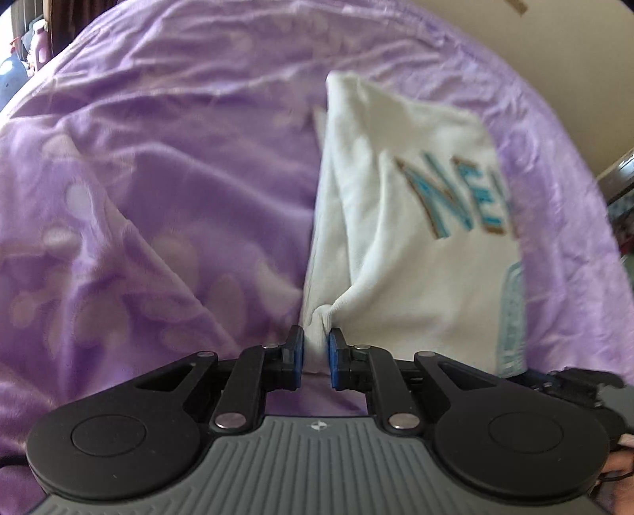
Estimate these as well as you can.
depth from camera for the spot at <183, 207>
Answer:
about 5.7 inches
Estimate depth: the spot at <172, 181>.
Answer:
about 5.7 inches
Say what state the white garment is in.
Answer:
The white garment is folded.
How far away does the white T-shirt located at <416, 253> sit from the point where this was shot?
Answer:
about 7.2 inches
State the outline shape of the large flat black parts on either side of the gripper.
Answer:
Round, like discs
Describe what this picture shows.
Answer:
A black and grey two-fingered gripper is at a folded white garment with blue lettering, which lies on a purple patterned blanket.
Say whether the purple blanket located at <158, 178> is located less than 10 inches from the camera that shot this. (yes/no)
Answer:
yes
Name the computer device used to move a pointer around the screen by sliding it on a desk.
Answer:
A mouse
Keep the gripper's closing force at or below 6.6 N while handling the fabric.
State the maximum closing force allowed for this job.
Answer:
The maximum closing force allowed is 6.6 N.
